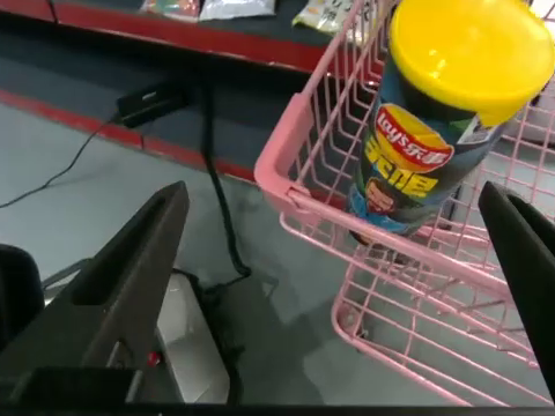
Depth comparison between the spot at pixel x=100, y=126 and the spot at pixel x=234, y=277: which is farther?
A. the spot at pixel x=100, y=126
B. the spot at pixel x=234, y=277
A. the spot at pixel x=100, y=126
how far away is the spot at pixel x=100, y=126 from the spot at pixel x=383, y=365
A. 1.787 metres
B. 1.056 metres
B. 1.056 metres
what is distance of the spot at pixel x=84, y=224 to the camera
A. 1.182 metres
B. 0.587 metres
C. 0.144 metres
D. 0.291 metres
A. 1.182 metres
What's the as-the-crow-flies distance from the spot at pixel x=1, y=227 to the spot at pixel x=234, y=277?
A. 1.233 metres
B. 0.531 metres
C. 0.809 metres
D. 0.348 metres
C. 0.809 metres
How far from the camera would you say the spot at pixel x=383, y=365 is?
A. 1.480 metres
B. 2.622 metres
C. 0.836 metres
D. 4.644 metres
C. 0.836 metres
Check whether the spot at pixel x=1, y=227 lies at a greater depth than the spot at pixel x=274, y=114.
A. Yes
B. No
A. Yes
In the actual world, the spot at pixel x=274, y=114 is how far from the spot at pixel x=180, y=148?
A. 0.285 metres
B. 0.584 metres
A. 0.285 metres
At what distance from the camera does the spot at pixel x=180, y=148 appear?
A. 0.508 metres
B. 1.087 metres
B. 1.087 metres
